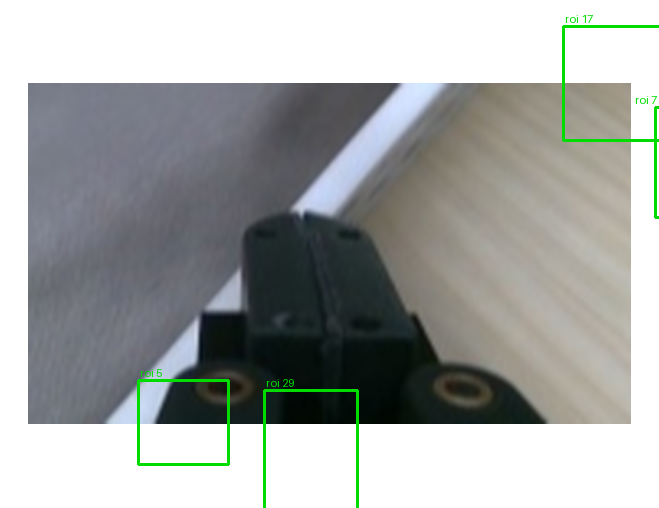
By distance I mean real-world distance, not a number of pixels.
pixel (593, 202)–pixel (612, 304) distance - 2.7 centimeters
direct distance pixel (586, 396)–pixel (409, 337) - 12.1 centimeters
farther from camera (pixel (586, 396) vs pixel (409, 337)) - pixel (586, 396)
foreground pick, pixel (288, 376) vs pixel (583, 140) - pixel (288, 376)
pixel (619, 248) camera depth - 19.4 centimeters
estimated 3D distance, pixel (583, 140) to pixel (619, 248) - 3.1 centimeters
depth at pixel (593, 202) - 19.7 centimeters
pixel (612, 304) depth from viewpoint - 18.9 centimeters
